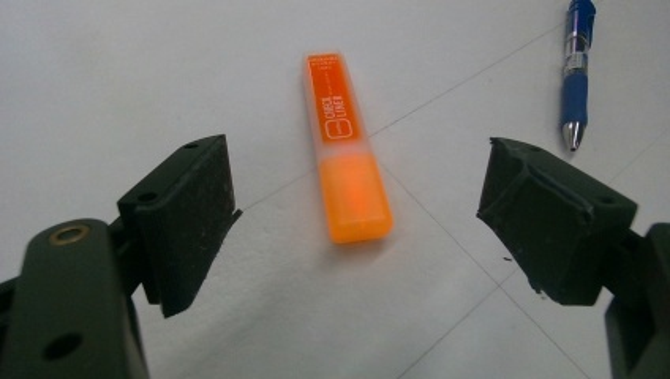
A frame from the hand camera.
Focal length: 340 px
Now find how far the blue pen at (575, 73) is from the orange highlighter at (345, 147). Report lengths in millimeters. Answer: 149 mm.
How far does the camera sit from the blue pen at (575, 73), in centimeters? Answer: 19.6 cm.
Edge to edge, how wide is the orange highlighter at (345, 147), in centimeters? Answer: 2.4 cm.
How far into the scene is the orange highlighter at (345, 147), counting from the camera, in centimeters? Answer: 15.4 cm.
